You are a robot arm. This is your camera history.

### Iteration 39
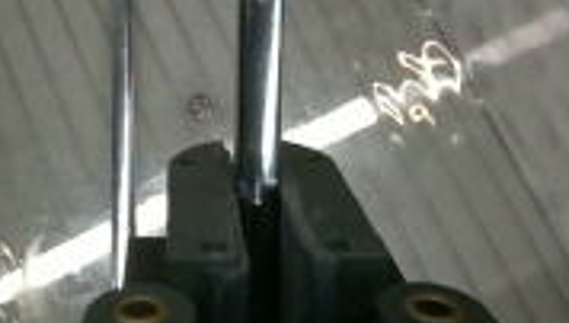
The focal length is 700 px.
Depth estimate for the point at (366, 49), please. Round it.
21 centimetres
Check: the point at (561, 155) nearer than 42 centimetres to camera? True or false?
true

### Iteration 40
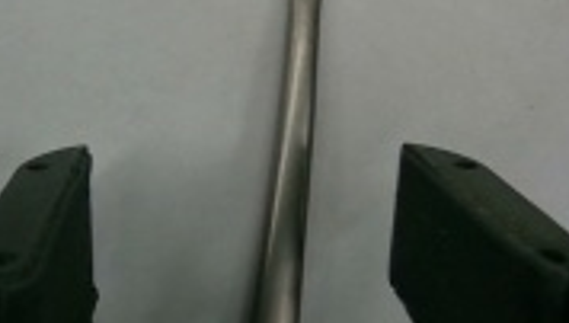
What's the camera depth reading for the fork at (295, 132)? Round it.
12 centimetres
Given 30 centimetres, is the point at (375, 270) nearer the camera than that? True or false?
true

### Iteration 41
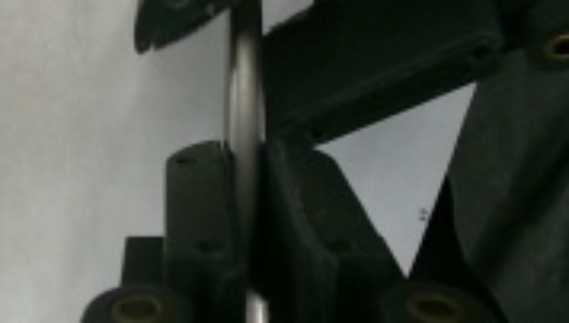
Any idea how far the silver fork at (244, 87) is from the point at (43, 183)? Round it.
5 centimetres
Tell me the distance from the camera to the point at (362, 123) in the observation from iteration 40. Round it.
13 centimetres
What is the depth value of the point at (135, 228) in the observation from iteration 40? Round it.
12 centimetres
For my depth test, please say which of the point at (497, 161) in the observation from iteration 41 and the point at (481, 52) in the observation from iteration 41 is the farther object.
the point at (497, 161) in the observation from iteration 41
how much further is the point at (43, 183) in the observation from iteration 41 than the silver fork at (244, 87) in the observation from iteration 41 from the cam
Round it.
3 centimetres
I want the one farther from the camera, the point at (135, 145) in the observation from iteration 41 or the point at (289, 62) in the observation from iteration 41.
the point at (135, 145) in the observation from iteration 41
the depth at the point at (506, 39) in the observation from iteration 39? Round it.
18 centimetres
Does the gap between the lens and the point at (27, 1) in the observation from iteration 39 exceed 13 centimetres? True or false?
true
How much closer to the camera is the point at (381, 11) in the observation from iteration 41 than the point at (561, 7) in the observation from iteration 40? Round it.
2 centimetres
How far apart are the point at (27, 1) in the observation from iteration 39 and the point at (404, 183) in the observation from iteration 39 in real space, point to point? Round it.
12 centimetres
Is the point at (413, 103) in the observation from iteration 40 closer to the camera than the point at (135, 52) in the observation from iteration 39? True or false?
true
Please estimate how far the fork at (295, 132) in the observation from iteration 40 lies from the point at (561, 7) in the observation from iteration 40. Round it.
6 centimetres
